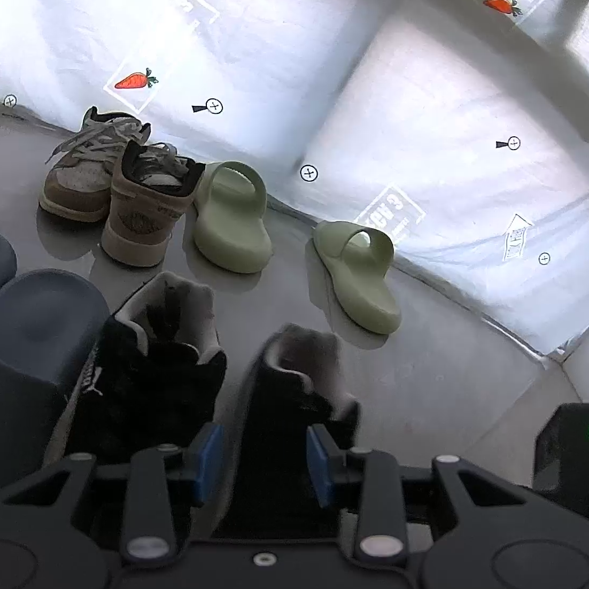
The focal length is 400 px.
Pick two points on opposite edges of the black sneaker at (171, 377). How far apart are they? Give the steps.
Real size ≈ 7.5 cm
Endpoints: (93, 357), (218, 390)
Size in the image = √((218 - 93)² + (390 - 357)²) = 129 px
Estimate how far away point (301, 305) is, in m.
0.492
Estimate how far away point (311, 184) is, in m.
0.633
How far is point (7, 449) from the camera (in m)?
0.175
